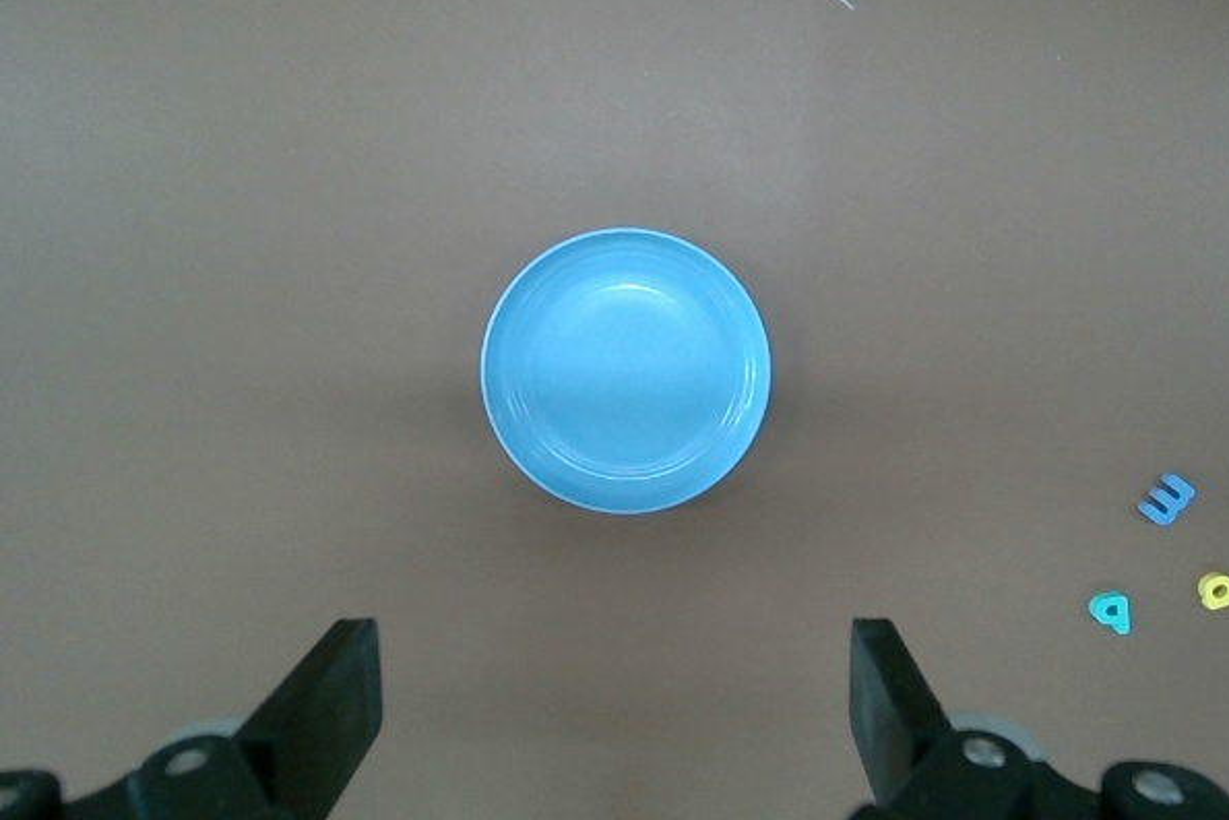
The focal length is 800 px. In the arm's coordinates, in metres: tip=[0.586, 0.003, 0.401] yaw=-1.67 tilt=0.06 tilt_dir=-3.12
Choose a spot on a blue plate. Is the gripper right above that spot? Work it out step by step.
Blue plate: at (626, 356)
Spot straight below the gripper: (648, 340)
Gap right in the picture ≈ -0.016 m
Gap up in the picture ≈ -0.011 m
Picture right, in the arm's axes = (cos(yaw), sin(yaw)) = (cos(-1.67), sin(-1.67)) = (-0.099, -0.995)
Picture up, in the arm's axes = (-sin(yaw), cos(yaw)) = (0.995, -0.099)
Move = gap right × picture right + gap up × picture up = -0.016 × (-0.099, -0.995) + (-0.011) × (0.995, -0.099) = (-0.009, 0.017) m
Target = tip + move = (0.586, 0.003) + (-0.009, 0.017) = (0.577, 0.020) m
Distance to move = √((-0.009)² + 0.017²) = 0.019 m
Lined up (within 0.02 m)? 0.019 < 0.02, so yes
